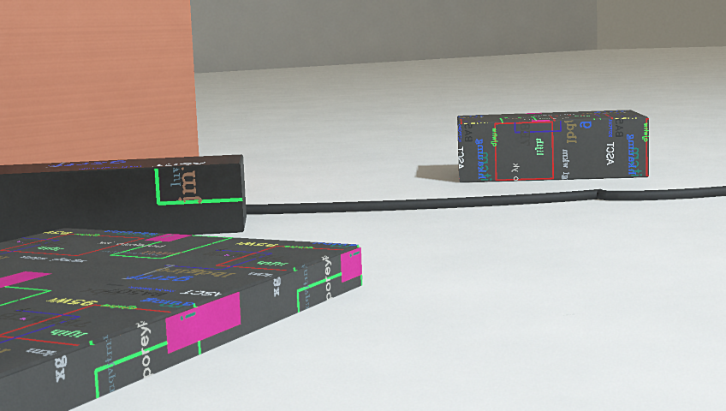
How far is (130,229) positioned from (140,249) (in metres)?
0.131

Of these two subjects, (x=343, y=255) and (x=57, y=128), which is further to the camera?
(x=57, y=128)

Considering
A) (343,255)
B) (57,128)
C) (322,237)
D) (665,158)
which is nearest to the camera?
(343,255)

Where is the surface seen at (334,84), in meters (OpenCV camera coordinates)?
(-0.062, -0.261, 2.523)

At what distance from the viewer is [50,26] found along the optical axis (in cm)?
76.7

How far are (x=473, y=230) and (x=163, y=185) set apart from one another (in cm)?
15.5

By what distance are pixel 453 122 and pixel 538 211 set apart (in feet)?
2.217

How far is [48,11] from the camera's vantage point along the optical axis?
76.5 cm

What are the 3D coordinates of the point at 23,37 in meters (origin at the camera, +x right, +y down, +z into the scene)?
(-0.218, -0.108, 0.752)

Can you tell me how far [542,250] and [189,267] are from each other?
6.64 inches

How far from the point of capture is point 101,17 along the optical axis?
2.618 feet

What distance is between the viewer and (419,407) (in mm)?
301

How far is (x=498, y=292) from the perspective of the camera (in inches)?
16.98

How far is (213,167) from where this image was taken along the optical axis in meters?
0.584

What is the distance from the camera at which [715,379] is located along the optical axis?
315 millimetres

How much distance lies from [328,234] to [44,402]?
28.4cm

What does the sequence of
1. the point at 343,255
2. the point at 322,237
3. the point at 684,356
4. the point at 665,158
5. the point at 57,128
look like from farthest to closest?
the point at 665,158
the point at 57,128
the point at 322,237
the point at 343,255
the point at 684,356

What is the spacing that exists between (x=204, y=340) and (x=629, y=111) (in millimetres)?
497

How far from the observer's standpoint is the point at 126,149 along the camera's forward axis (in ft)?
2.694

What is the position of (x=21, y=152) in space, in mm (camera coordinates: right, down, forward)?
(-221, -34, 756)

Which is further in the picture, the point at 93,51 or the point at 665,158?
the point at 665,158

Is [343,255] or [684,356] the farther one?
[343,255]

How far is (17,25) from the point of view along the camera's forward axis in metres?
0.748
